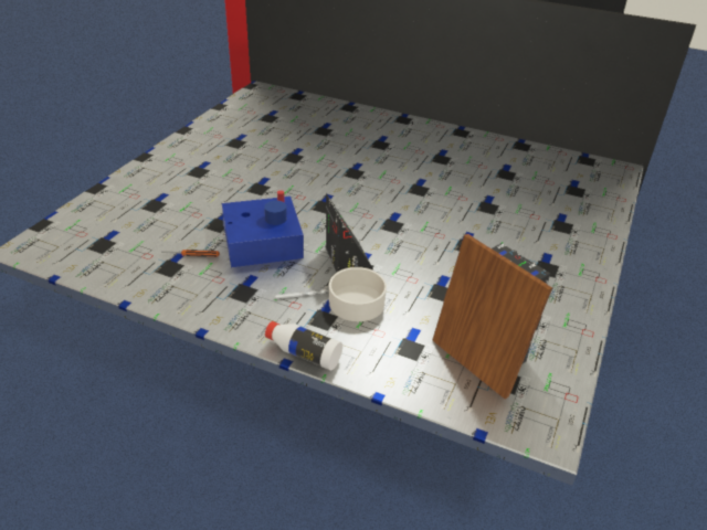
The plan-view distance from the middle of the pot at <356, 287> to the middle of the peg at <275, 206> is 24.4 cm.
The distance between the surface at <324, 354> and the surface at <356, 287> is 22.1 cm.
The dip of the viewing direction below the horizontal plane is 38°.
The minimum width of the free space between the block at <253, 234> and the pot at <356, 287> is 11.6 cm.
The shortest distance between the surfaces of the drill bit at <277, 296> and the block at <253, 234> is 10.6 cm.
